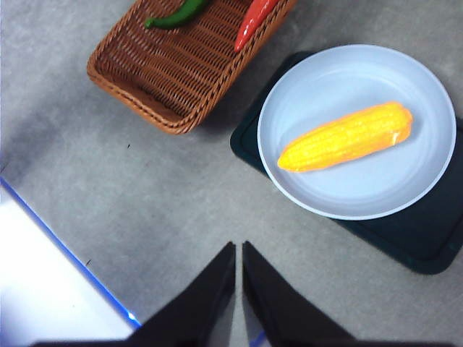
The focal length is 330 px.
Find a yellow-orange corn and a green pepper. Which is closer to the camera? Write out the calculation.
Yellow-orange corn: at (346, 136), depth ≈ 32.6 cm
Green pepper: at (177, 14), depth ≈ 44.9 cm
Depths: 32.6 < 44.9
Closer to the camera: yellow-orange corn
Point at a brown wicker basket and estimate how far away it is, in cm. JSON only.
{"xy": [171, 69], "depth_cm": 45.4}
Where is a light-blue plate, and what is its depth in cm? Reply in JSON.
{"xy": [340, 80], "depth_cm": 39.0}
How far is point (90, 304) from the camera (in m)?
0.390
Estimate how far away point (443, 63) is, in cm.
37.5
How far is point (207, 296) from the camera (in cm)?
8.1
